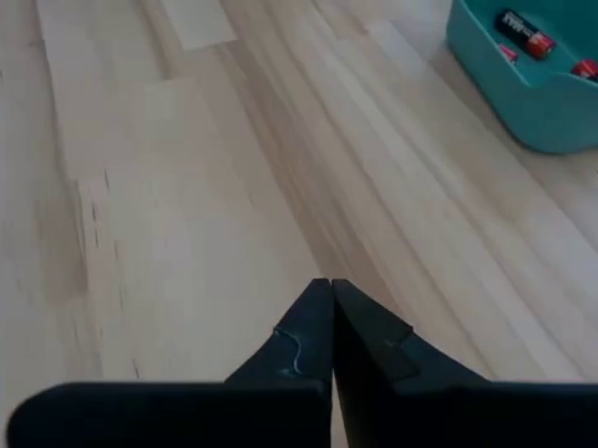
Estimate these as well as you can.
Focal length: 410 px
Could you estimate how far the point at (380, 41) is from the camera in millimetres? 308 millimeters
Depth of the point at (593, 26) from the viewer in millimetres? 286 millimeters
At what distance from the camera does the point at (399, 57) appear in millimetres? 299 millimeters
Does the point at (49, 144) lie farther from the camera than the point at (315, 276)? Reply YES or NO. YES
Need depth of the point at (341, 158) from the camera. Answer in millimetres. 247 millimeters
